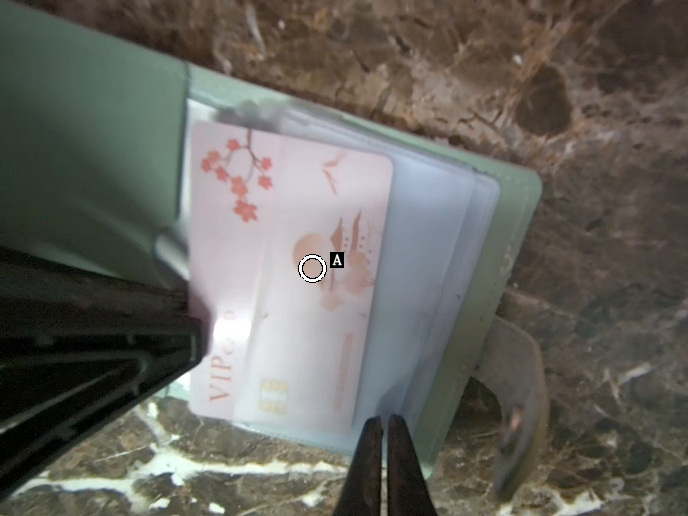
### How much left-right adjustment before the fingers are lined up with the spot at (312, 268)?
left 1.9cm

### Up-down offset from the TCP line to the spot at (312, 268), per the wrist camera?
up 4.9cm

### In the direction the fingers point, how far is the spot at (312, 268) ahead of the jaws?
1.4cm

